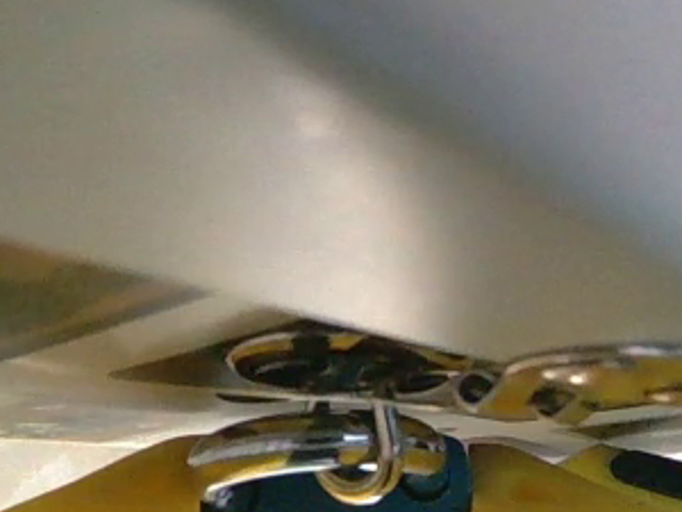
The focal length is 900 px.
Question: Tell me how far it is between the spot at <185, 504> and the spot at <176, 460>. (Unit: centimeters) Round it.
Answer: around 1 cm

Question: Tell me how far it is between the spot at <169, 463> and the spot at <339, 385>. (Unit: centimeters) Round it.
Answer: around 2 cm

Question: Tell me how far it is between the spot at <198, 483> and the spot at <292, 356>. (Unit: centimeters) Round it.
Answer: around 2 cm

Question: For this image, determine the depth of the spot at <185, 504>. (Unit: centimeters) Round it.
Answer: around 8 cm

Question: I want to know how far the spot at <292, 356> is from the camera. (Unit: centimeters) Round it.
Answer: around 7 cm

